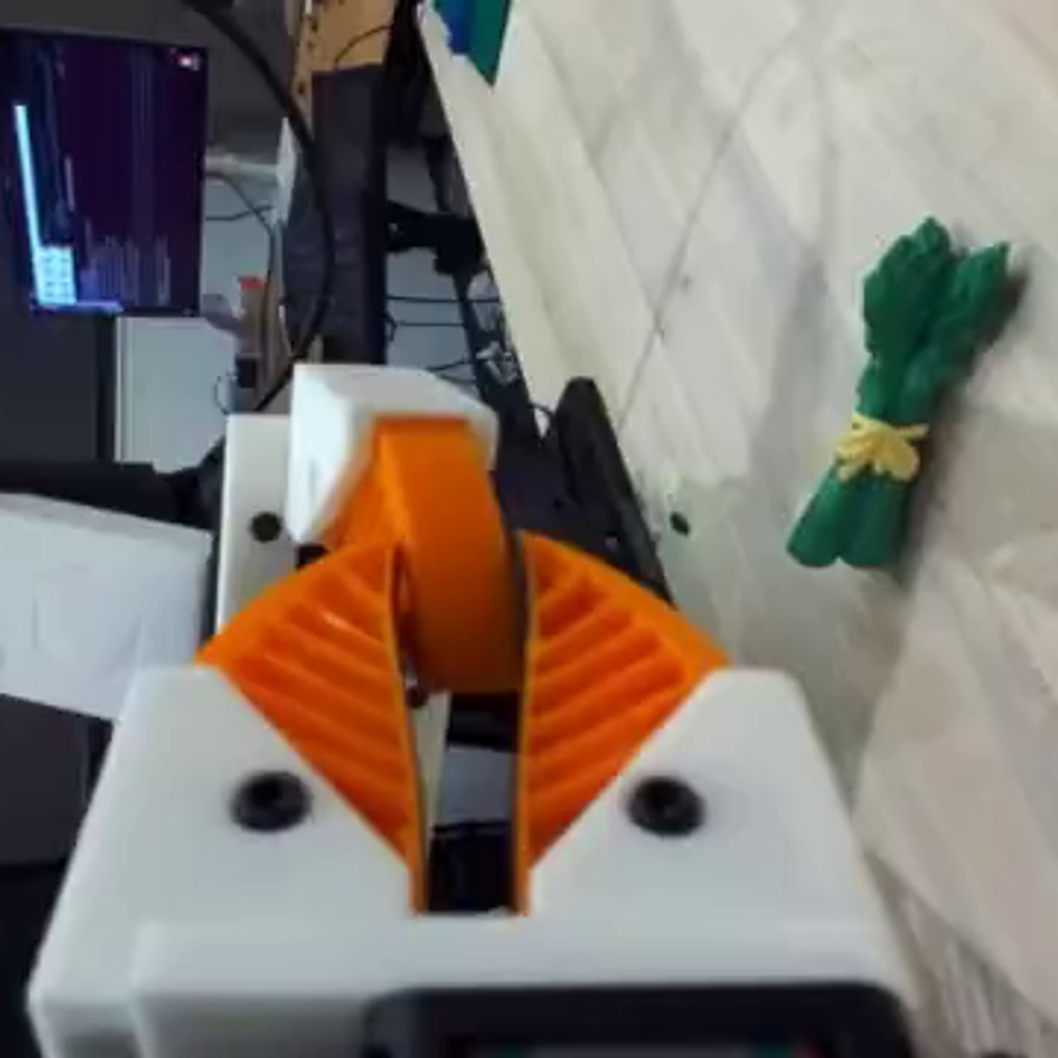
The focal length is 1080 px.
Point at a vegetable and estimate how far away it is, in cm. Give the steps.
Location: (900, 395)
Opposite edges: (815, 564), (960, 246)
Apparent size = √((960 - 815)² + (564 - 246)²) = 349 px
True size ≈ 9.7 cm
Depth = focal length × true size / apparent size = 1080 × 9.7 / 349 = 30.0 cm
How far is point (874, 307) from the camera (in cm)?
28.9
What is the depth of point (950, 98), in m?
0.30
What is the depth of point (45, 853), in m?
1.93
